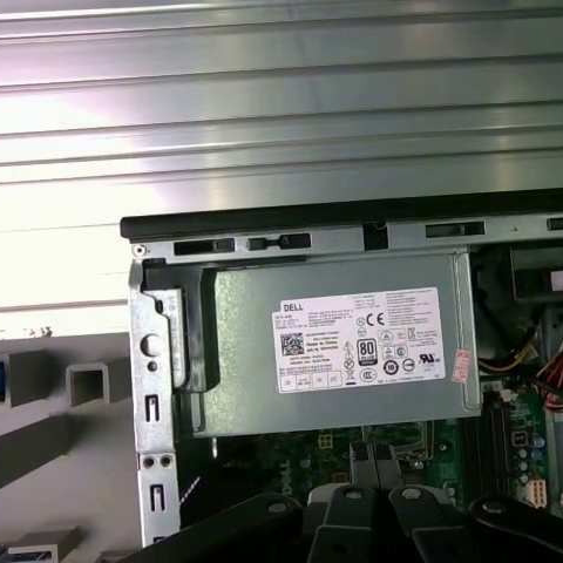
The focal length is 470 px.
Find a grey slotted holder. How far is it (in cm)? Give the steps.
Location: (47, 378)
Endpoints: (11, 353), (13, 407)
Size in the image = sqrt((13 - 11)^2 + (407 - 353)^2) = 54 px
Real size: about 3.8 cm
Distance = focal length * real size / size in the image = 470 * 3.8 / 54 = 33.1 cm
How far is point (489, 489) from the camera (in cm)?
34.8
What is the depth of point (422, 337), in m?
0.215
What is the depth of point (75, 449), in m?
0.361
